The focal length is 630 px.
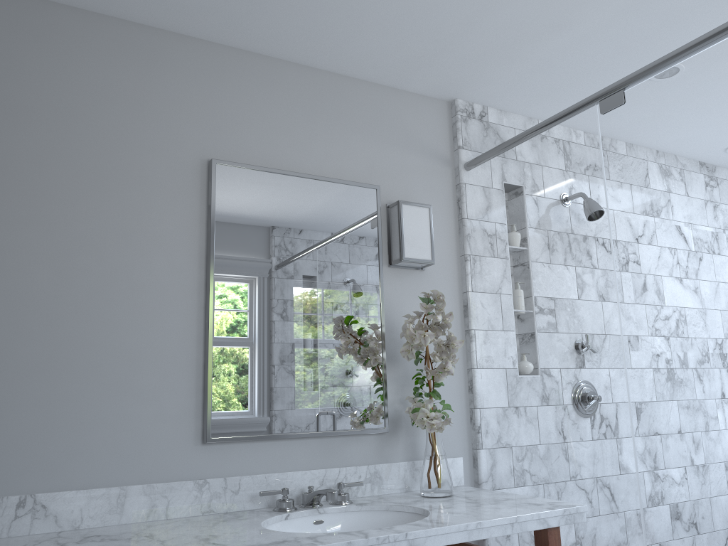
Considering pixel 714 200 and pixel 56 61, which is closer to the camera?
pixel 56 61

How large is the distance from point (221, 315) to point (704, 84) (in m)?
5.27

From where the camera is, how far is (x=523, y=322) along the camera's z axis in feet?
18.6

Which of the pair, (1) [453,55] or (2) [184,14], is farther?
(1) [453,55]

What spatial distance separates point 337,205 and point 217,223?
1.60 ft

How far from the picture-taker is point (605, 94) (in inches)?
84.5

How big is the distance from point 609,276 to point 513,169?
5.36 ft

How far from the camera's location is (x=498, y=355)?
5.55 m

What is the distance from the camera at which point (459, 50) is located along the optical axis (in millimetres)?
2461

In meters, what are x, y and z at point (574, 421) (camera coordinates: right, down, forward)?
(1.63, 1.15, 4.87)

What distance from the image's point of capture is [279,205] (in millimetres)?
2331

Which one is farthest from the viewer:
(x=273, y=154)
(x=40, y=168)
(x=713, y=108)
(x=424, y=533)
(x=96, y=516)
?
(x=713, y=108)

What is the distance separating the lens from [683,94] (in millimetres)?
5749

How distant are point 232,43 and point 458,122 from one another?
1.05 metres

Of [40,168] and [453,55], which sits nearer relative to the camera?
[40,168]

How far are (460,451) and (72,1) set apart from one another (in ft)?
7.11

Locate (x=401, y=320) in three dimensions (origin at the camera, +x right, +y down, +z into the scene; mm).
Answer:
(150, 193, 2529)

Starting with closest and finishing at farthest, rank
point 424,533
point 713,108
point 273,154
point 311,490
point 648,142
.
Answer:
point 424,533 < point 311,490 < point 273,154 < point 713,108 < point 648,142

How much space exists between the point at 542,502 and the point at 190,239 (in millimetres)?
1463

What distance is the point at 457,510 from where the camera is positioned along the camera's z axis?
6.43 ft

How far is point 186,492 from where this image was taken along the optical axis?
1.99 meters

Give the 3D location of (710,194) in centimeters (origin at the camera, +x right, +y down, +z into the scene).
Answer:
(327, -74, 594)

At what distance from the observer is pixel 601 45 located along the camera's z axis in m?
2.46
